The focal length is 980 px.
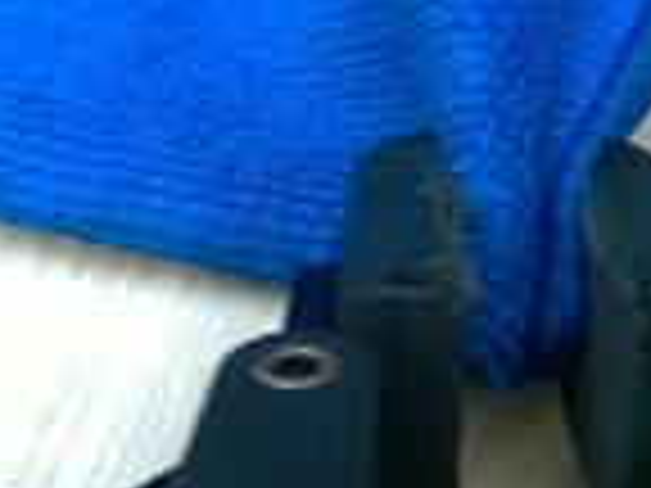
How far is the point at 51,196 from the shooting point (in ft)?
0.36

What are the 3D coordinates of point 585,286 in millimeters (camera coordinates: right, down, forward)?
(24, 4, 88)

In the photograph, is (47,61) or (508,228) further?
(47,61)

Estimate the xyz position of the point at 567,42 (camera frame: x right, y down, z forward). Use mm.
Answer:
(25, -21, 100)

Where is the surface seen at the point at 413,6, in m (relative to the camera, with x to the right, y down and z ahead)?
(0.010, -0.025, 0.102)

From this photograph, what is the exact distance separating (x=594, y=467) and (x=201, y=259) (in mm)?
46

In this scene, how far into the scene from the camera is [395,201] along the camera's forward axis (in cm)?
8.9

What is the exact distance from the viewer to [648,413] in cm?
7.6

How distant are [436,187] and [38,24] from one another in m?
0.06

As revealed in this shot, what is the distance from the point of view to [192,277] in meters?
0.11

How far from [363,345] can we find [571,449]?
3.2 cm

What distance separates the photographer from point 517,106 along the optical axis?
0.312ft

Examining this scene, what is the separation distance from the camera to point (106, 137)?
0.362 ft

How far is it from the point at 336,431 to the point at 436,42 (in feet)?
0.16

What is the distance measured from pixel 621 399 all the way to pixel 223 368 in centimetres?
3.2

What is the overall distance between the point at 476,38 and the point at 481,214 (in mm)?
18

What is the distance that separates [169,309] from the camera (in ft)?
0.36

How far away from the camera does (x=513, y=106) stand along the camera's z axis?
0.312 feet

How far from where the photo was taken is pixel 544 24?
9.9 cm
